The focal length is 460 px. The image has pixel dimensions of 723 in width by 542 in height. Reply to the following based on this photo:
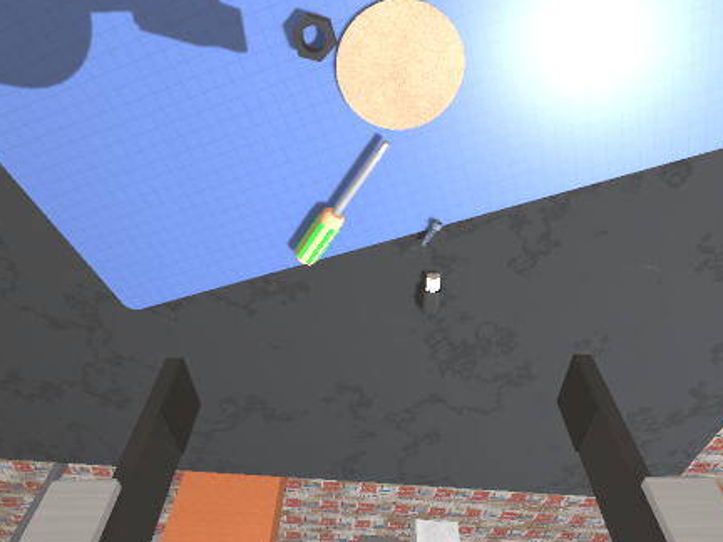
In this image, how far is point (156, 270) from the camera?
43.3 cm

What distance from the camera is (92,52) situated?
310mm

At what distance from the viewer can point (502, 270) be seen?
16.72 inches

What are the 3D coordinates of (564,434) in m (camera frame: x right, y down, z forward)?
(0.250, 0.197, 0.584)

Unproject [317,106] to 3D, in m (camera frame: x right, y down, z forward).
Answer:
(-0.033, -0.122, 0.329)

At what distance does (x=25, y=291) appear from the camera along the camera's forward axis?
1.503 ft

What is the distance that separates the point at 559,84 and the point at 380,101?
127 mm

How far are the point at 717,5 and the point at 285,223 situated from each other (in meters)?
0.34

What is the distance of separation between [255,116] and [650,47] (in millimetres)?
279

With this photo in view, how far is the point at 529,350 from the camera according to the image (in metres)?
0.49

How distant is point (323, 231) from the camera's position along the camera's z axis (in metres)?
0.38

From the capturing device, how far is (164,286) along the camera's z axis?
17.55 inches

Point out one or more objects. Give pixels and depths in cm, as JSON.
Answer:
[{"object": "coaster", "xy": [400, 64], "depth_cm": 30.5}, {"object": "screwdriver", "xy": [333, 216], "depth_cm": 37.0}, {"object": "plug", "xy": [430, 295], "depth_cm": 42.9}, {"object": "nut", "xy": [305, 47], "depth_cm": 29.4}, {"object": "bolt", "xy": [430, 233], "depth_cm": 38.9}]

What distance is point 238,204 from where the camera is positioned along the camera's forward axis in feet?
1.26
